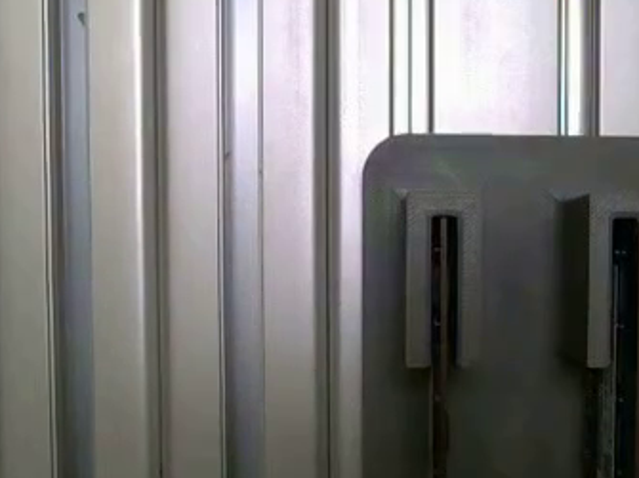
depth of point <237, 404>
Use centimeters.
roughly 17.8 centimeters
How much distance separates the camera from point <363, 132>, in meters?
roughly 0.177 meters
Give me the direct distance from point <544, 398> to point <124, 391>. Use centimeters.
roughly 9.7 centimeters
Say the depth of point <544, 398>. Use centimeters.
roughly 16.2 centimeters
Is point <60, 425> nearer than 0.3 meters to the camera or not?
yes
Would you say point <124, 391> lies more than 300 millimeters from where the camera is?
no
